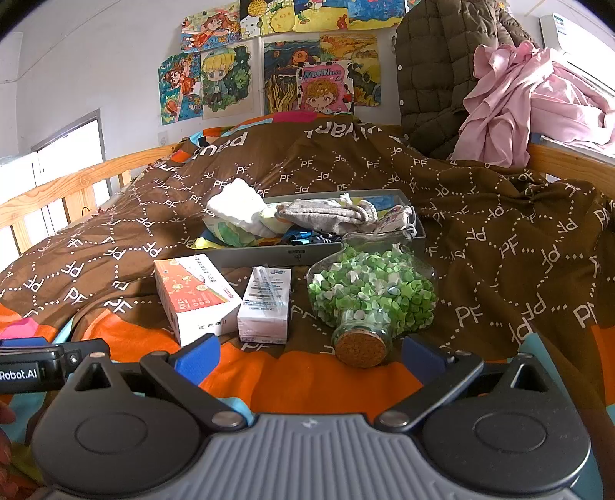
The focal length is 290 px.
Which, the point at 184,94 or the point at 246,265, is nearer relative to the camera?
the point at 246,265

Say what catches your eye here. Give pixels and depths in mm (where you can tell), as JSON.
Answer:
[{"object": "cork-stoppered glass bottle", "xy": [371, 296]}, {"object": "grey knitted pouch", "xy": [327, 215], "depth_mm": 385}, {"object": "crumpled white cloth", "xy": [238, 209], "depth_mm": 426}]

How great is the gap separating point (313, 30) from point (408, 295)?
4.192 ft

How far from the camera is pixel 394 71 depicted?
101.0 cm

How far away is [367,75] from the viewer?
1.036 meters

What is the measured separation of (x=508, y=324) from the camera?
0.203 m

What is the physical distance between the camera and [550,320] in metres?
0.189

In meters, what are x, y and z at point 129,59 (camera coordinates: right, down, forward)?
(-0.999, -1.141, 1.004)

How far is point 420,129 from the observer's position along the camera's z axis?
78.2 centimetres

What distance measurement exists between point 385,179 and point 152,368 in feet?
2.124

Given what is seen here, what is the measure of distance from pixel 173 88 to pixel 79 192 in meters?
0.879

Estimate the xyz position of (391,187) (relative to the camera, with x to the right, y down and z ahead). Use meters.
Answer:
(0.183, -0.182, 0.616)

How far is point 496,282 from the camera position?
0.288m

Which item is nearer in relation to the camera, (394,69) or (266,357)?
(266,357)

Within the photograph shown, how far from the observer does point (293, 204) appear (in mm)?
442

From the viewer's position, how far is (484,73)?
0.480 metres

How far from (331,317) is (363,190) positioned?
0.369m

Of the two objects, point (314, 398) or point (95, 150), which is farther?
point (95, 150)
